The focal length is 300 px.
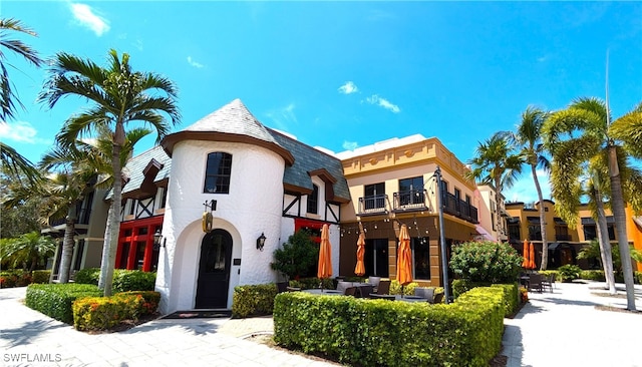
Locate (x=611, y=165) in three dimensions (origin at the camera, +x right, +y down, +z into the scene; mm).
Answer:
(11249, -680, 11664)

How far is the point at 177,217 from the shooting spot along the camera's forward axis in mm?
11484

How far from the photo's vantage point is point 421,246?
50.6 feet

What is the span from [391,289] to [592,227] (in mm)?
36621

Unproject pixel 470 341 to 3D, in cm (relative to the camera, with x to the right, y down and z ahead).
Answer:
(244, 257, 490)

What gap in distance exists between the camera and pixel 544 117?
1803 centimetres

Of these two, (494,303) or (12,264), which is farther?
(12,264)

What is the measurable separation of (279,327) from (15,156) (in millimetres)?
6805

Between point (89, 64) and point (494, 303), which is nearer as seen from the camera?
point (494, 303)

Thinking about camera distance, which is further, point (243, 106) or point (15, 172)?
point (243, 106)

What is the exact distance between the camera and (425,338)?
206 inches

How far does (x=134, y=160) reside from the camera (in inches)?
809

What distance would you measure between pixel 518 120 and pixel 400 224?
37.0ft

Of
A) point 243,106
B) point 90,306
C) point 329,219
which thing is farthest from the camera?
point 329,219

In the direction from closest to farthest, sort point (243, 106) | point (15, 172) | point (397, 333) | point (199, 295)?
point (397, 333) < point (15, 172) < point (199, 295) < point (243, 106)

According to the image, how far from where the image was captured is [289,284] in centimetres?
1280

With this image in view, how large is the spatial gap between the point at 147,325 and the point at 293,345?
502 cm

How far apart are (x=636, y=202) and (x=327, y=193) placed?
16.2 m

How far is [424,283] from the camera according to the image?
14555 mm

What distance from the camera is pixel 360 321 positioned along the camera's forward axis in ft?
19.4

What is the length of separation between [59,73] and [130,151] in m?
4.10

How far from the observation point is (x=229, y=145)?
1226 cm

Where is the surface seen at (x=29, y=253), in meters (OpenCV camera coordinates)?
(-19.22, 4.60, 19.86)
